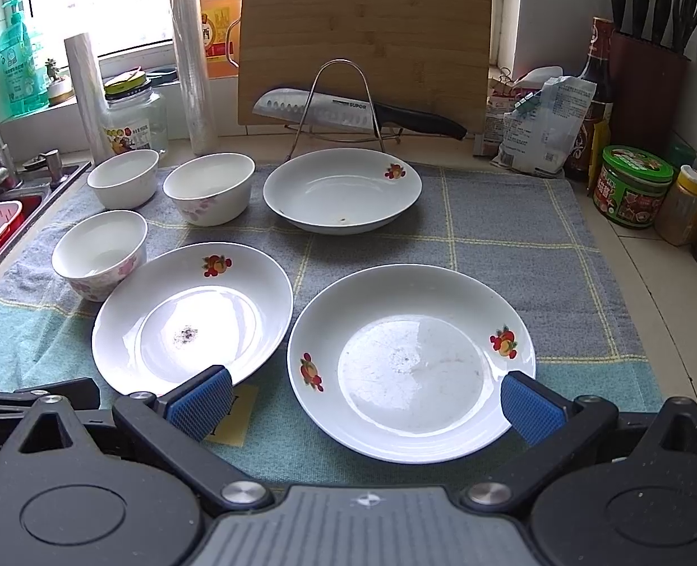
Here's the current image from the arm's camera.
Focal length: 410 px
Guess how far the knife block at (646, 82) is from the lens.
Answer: around 41.2 cm
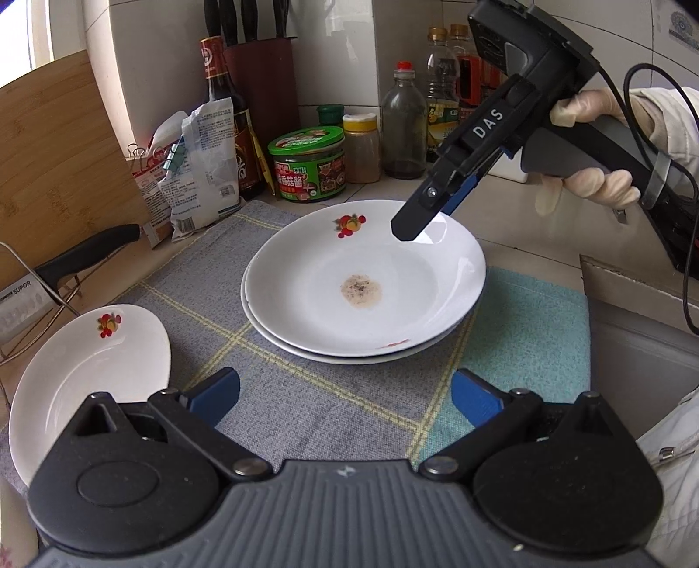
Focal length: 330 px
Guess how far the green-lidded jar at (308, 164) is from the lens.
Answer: around 37.1 cm
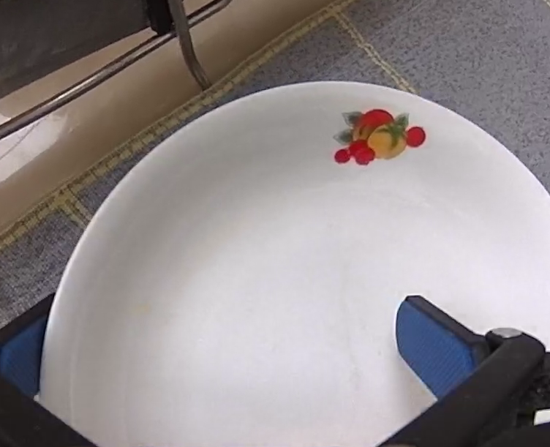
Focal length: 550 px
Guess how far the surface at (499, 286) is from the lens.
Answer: around 17.0 cm
